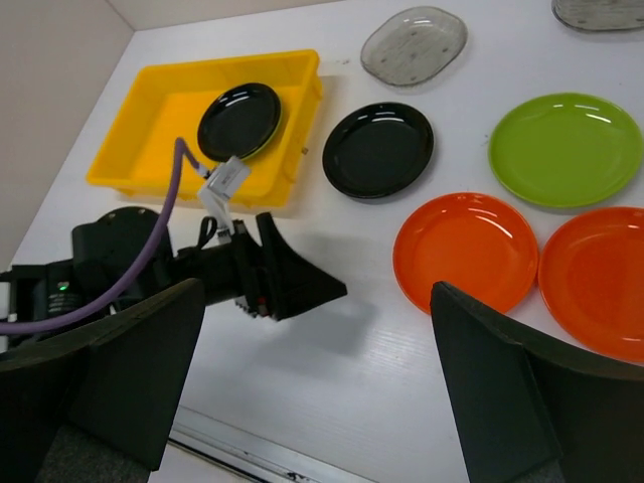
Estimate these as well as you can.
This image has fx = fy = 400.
If this image were split down the middle into two tiles, which tile would hold the lime-green plate at (567, 150), right or left?
Right
Compared with the left side of the image, does the right side show more or less of the orange plate at (468, 240)?
More
